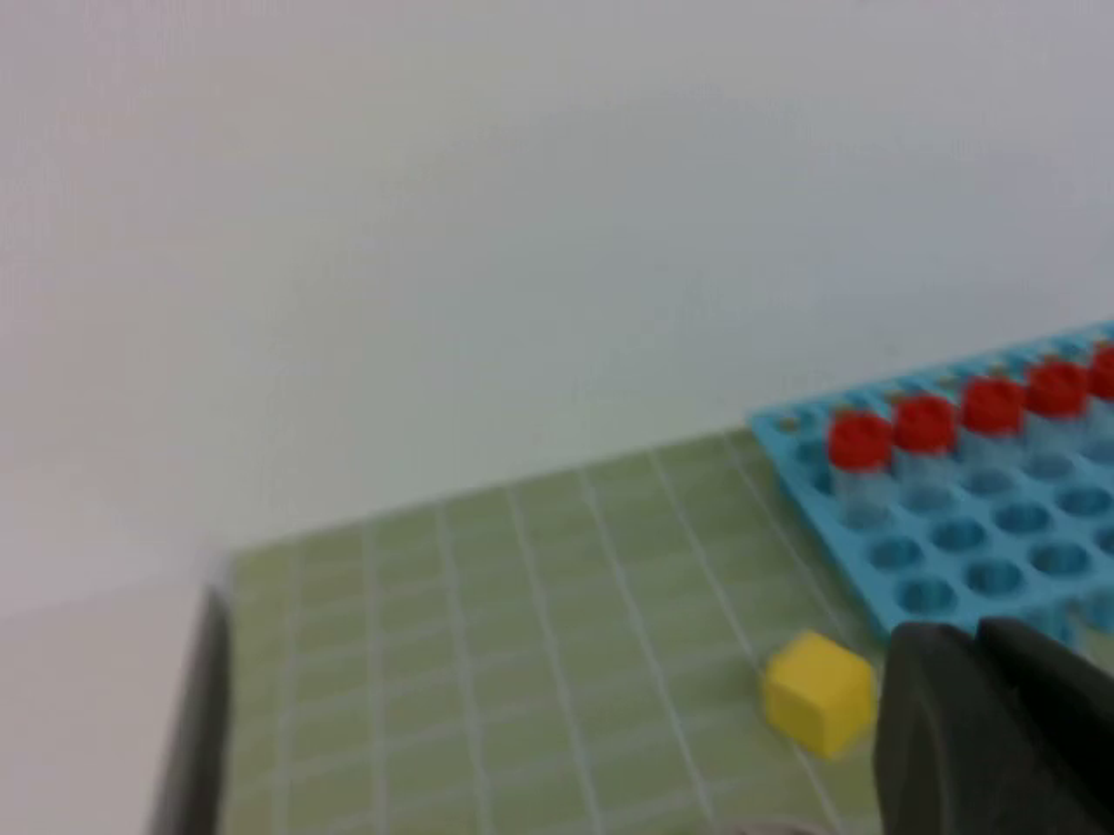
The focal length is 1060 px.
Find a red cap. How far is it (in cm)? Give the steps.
Position in the image: (857, 435)
Edges: (829, 440), (890, 440)
Size in the image = 890 − 829 = 61 px
Physical size ≈ 2.8 cm
Depth = focal length × physical size / size in the image = 1060 × 2.8 / 61 = 48.7 cm
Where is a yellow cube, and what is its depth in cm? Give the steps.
Position in the image: (818, 686)
Edges: (792, 736), (847, 651)
Size in the image = √((847 − 792)² + (736 − 651)²) = 101 px
Physical size ≈ 4.6 cm
Depth = focal length × physical size / size in the image = 1060 × 4.6 / 101 = 48.3 cm
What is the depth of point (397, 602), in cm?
62.6
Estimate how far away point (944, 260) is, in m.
0.67
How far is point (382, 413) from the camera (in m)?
0.66
